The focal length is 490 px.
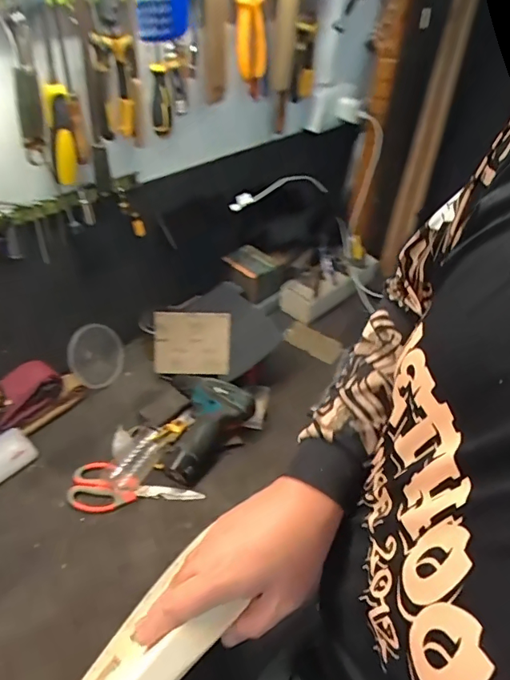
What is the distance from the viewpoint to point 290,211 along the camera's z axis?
1.118 metres

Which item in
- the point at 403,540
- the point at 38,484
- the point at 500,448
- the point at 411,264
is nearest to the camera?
the point at 500,448

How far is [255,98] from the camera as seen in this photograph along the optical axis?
0.851m

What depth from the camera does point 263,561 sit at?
1.186 feet

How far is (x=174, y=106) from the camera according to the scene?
2.361 feet

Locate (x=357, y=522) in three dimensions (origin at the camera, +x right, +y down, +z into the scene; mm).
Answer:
(81, 144, 376)

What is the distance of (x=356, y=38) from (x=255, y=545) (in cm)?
104.9

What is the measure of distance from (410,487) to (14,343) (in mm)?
699

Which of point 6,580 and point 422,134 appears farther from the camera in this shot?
point 422,134

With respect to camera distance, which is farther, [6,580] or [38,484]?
[38,484]

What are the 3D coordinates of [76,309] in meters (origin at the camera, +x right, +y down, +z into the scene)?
(-0.313, -0.052, 0.855)

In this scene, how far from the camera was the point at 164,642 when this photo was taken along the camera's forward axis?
36.0 cm

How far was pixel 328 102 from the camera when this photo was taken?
1007mm

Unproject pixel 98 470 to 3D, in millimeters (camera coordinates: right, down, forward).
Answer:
(-251, 210, 769)

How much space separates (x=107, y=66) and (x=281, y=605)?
2.126ft

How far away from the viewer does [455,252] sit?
0.338m

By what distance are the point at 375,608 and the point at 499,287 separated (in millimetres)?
211

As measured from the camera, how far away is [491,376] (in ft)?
0.854

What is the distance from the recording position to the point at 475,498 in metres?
0.248

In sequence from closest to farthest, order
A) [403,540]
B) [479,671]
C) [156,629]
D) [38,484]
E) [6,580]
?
1. [479,671]
2. [403,540]
3. [156,629]
4. [6,580]
5. [38,484]

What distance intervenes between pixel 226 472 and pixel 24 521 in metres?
0.313

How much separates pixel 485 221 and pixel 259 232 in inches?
31.52

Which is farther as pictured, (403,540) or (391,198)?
(391,198)
